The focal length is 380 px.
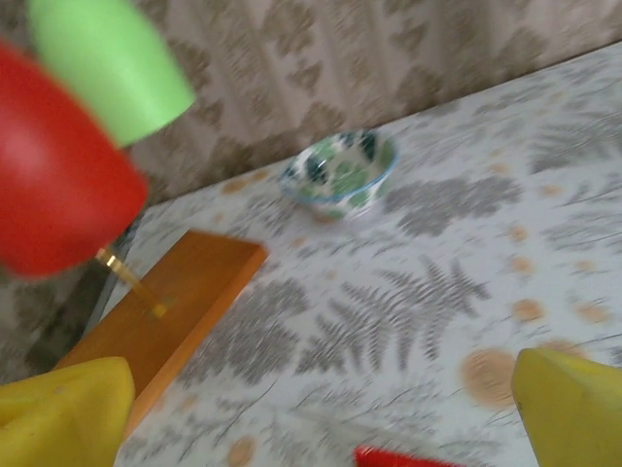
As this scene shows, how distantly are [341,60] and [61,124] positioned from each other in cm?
39.9

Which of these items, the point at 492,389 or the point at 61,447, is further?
the point at 492,389

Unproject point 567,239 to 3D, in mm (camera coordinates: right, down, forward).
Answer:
(200, 5, 297)

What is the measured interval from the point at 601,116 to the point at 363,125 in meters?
0.280

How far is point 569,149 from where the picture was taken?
0.373 meters

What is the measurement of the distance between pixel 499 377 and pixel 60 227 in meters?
0.261

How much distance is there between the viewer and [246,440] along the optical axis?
0.262 metres

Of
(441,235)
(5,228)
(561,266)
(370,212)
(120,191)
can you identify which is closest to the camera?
(5,228)

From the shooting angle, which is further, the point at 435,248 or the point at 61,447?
the point at 435,248

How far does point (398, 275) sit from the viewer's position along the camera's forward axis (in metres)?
0.326

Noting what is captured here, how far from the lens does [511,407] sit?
0.736 feet

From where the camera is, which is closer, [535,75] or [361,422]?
[361,422]

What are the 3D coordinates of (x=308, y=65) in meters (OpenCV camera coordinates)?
(-0.008, -0.221, 0.496)

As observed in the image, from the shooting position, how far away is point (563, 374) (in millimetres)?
76

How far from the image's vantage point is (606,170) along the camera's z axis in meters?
0.337

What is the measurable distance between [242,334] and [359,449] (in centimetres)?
14.9

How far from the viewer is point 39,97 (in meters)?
0.166

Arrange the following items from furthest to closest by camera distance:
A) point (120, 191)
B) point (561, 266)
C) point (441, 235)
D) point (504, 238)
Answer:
1. point (441, 235)
2. point (504, 238)
3. point (561, 266)
4. point (120, 191)

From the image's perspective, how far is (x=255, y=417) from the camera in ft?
0.894

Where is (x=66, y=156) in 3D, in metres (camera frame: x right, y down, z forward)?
(-0.112, -0.035, 0.170)

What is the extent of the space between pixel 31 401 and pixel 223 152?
52.2 cm

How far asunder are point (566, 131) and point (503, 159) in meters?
0.073

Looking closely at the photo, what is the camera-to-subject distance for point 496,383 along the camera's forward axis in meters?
0.237
